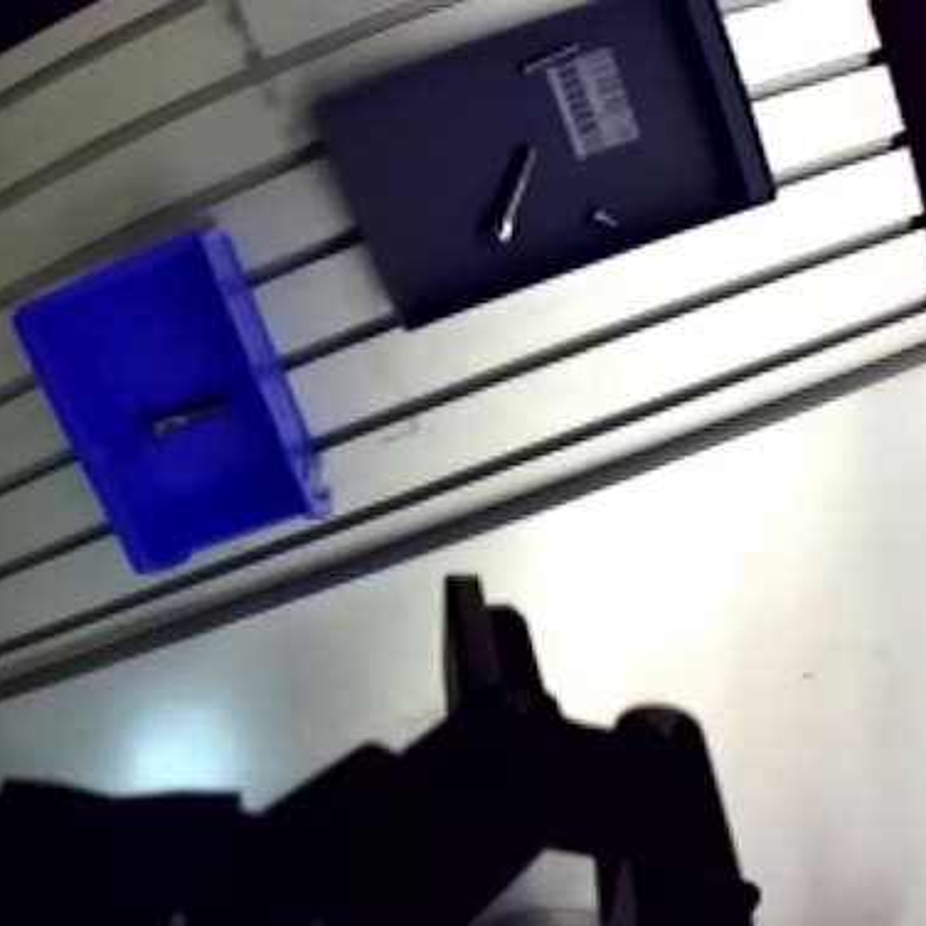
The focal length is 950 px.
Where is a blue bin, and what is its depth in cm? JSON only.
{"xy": [144, 338], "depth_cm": 50.1}
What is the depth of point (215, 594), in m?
0.571
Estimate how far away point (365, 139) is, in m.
0.451
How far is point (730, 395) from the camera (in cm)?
51.6
